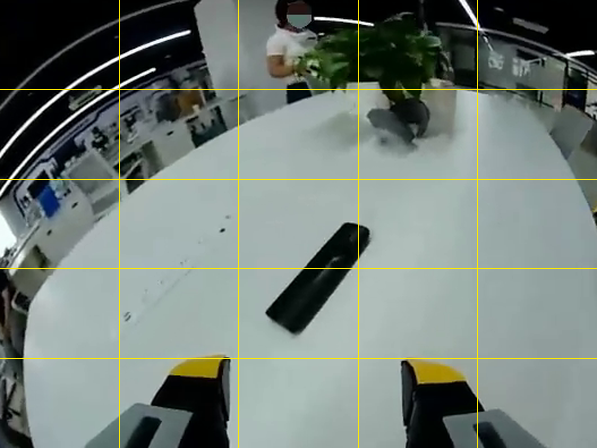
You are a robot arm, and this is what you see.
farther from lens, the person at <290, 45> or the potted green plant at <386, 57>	The person.
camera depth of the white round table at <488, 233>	23.6 cm.
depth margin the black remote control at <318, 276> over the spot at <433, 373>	16.9 cm.
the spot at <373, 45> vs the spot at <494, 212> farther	The spot at <373, 45>.
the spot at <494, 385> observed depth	11.3 cm.
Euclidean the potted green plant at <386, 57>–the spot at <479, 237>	43.2 cm.
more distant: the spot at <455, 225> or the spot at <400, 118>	The spot at <400, 118>.
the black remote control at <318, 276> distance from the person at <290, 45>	135.8 cm.
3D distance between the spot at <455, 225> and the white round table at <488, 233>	4.8 cm.
